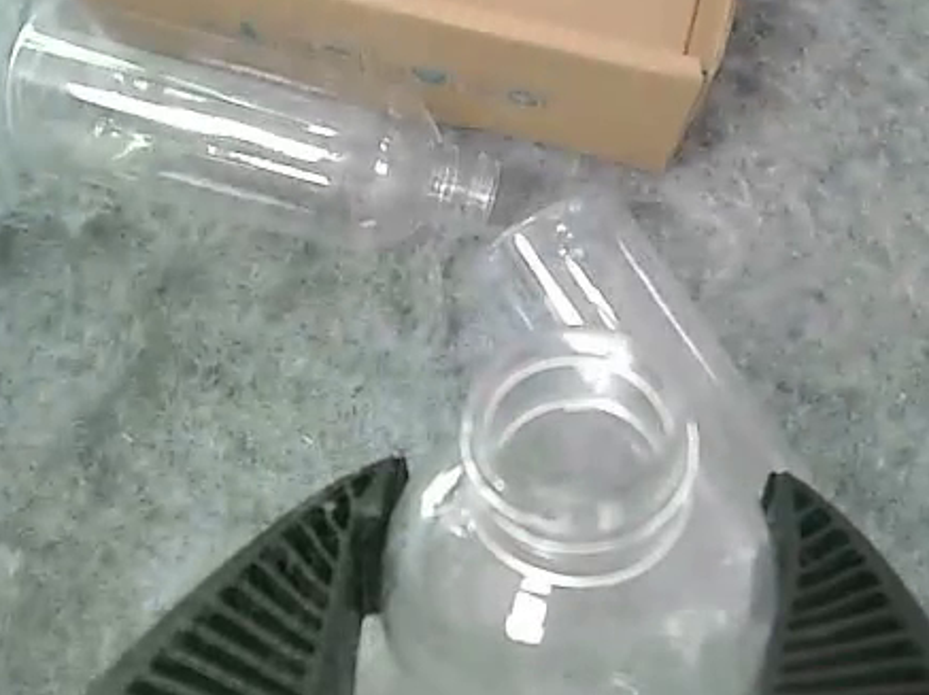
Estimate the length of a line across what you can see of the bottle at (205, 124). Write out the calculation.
True span ≈ 12.4 cm
Endpoints: (10, 69), (490, 206)
Span in pixels = sqrt((490 - 10)^2 + (206 - 69)^2) = 499 px
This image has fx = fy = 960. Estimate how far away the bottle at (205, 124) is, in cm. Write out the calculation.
Distance from the camera = focal length * true span / span in pixels = 960 * 12.4 / 499 = 23.9 cm
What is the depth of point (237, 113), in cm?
25.4
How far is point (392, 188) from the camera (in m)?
0.258
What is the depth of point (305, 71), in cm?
24.2
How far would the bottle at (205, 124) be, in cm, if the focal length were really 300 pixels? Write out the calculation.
Distance from the camera = focal length * true span / span in pixels = 300 * 12.4 / 499 = 7.5 cm
